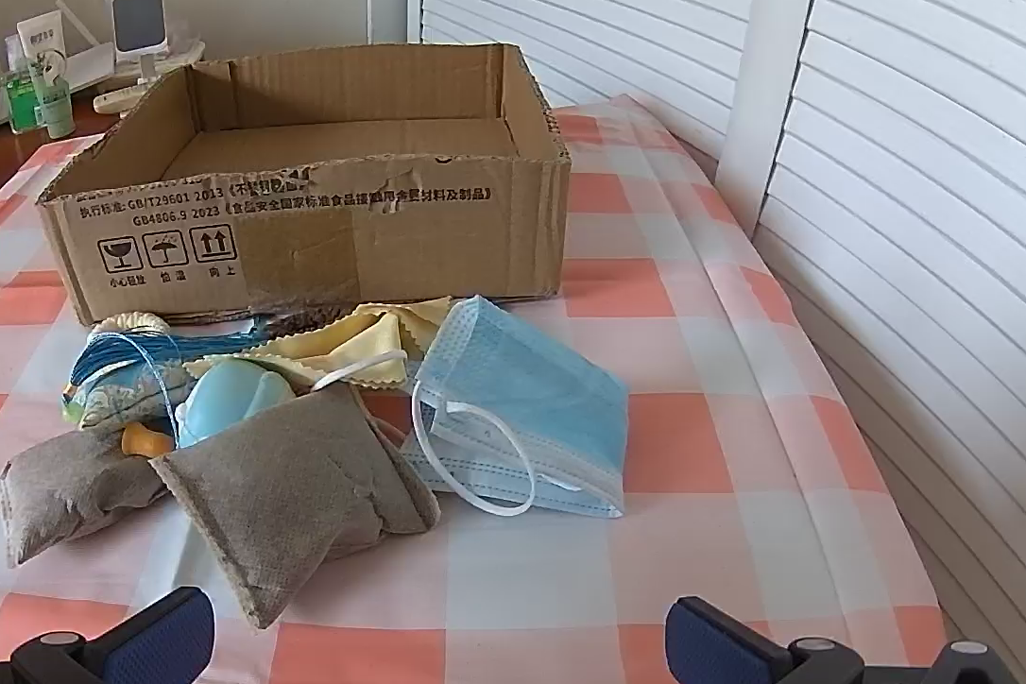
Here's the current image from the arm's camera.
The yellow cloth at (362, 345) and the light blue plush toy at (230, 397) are 6 cm apart.
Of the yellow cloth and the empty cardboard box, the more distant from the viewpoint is the empty cardboard box.
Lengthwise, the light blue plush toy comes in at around 4 cm.
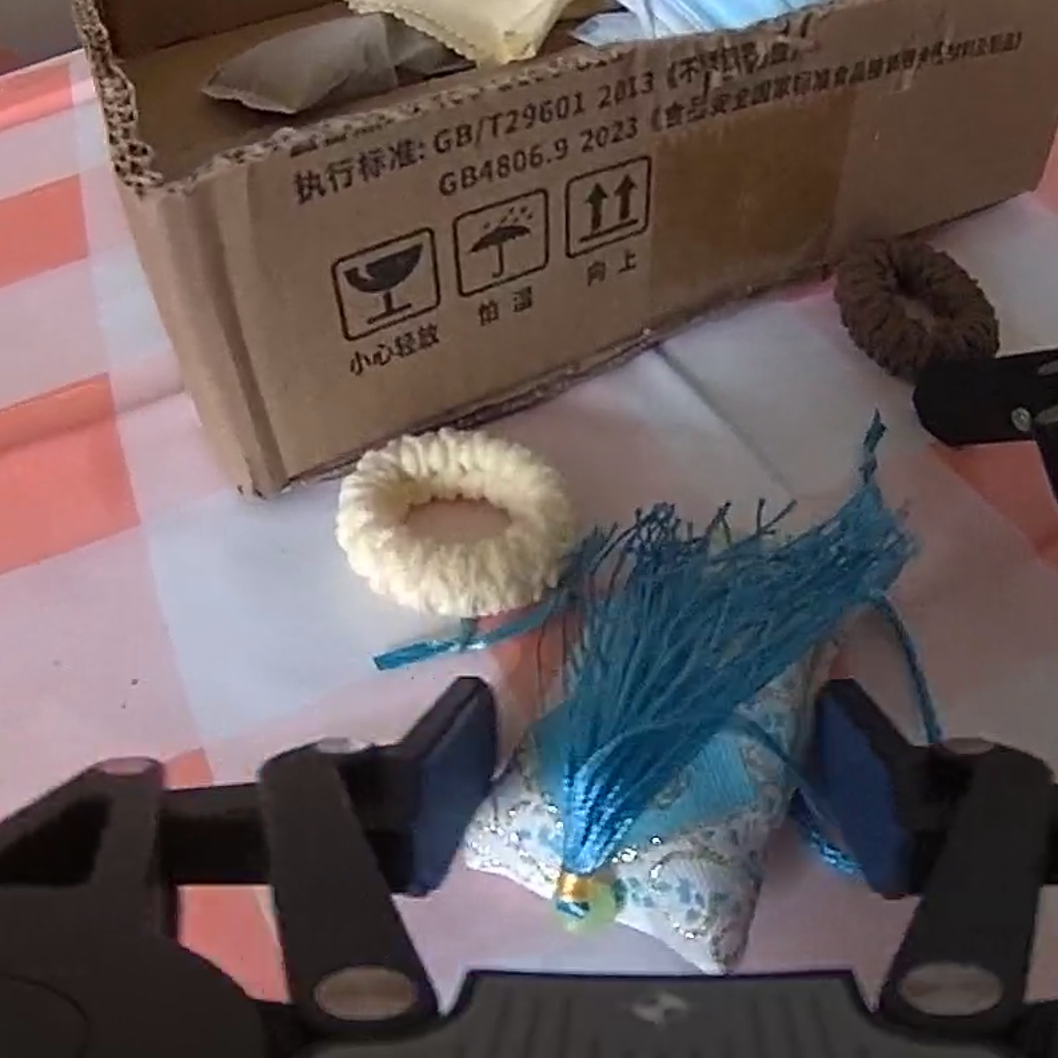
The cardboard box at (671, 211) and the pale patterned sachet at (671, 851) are 13 cm apart.
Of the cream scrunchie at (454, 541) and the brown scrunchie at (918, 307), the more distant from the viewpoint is the brown scrunchie.
